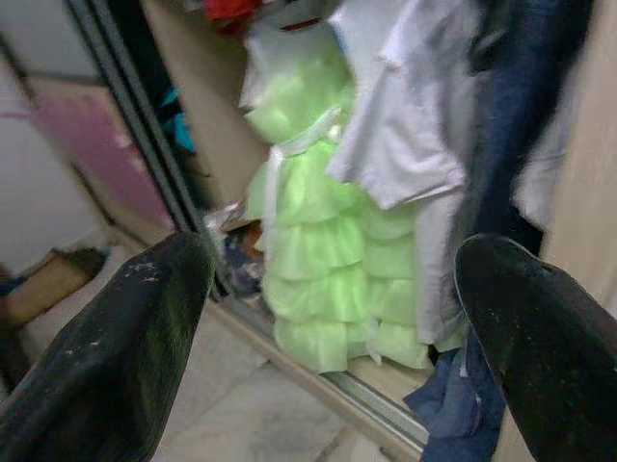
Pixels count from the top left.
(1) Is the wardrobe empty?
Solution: No, it has clothes in it.
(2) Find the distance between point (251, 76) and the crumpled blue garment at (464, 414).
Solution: Approx. 63.2 centimetres
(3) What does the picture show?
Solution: Two dark gripper fingers are in front of an open wardrobe with hanging clothes, including a light green ruffled dress and a white top.
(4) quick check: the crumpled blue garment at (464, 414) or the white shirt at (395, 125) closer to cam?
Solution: The white shirt
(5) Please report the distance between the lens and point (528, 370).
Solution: Approx. 7.1 centimetres
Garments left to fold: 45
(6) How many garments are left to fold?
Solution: 45 garments
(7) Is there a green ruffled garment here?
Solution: Yes, there is.
